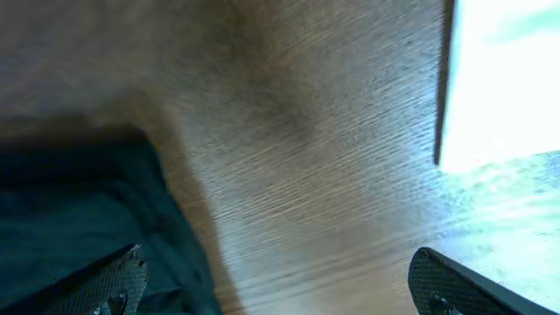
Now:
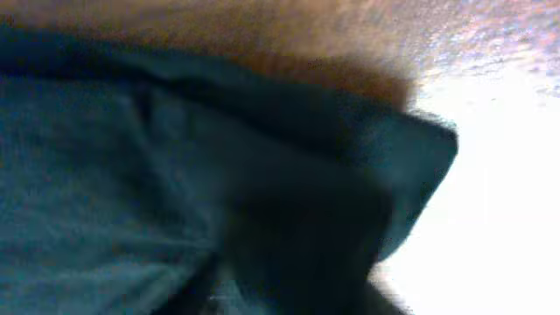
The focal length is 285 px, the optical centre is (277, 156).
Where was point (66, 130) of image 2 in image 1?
out of view
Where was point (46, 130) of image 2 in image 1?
out of view
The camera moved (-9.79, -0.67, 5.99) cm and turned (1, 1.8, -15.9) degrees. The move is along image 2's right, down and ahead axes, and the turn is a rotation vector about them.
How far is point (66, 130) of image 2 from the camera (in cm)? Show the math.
In image 1: out of view, so can't triangulate
Depth by eye ≈ 9.3 cm
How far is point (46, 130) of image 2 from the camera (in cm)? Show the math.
In image 1: out of view, so can't triangulate
Depth by eye ≈ 9.3 cm
